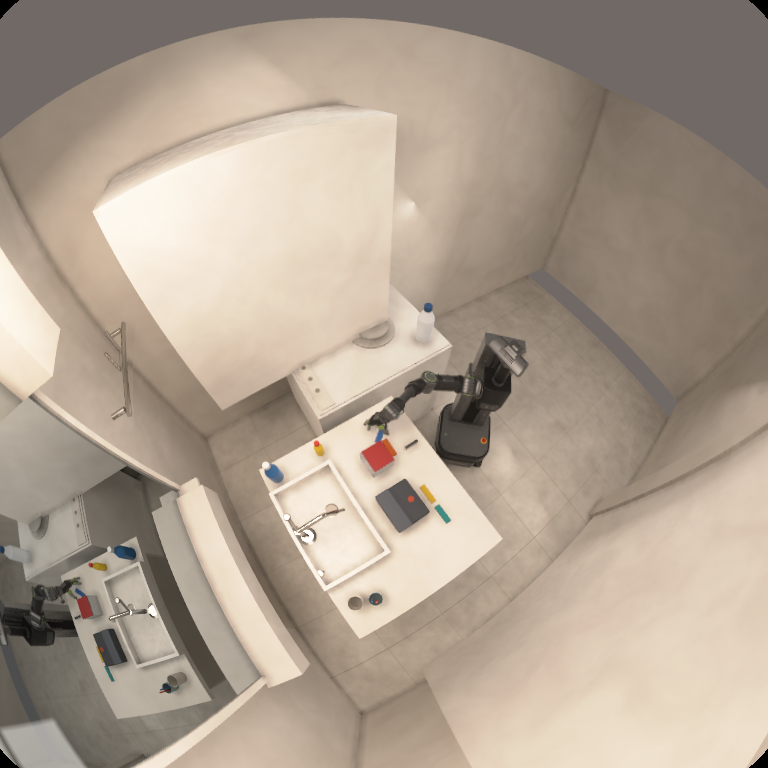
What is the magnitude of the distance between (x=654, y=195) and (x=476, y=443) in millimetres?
3103

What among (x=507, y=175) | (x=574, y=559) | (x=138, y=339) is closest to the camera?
(x=138, y=339)

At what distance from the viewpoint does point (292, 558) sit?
197.9 centimetres

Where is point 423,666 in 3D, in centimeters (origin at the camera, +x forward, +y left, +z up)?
(157.1, -27.0, -193.2)

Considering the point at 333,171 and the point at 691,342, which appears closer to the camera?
the point at 333,171

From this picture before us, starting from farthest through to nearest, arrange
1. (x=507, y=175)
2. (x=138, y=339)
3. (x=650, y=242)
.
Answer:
(x=650, y=242) > (x=507, y=175) > (x=138, y=339)

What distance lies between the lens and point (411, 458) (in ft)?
5.04

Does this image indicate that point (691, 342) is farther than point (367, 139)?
Yes

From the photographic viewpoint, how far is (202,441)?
2361 mm

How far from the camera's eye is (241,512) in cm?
213.4

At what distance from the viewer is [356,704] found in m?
1.39

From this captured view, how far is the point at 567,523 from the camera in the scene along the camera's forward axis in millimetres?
2111

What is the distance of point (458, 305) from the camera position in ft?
10.85

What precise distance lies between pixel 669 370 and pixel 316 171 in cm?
408.1

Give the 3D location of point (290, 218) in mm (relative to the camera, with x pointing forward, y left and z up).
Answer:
(1079, 359, 636)

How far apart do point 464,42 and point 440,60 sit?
230mm

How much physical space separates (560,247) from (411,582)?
4.03 meters

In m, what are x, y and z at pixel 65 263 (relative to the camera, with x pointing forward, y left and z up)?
(0.870, 1.473, 0.557)

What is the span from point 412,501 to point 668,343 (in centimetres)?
351.5

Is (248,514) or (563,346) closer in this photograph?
(248,514)

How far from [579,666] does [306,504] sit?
4.508ft

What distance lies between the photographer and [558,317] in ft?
10.91

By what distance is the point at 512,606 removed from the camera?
168.2 cm
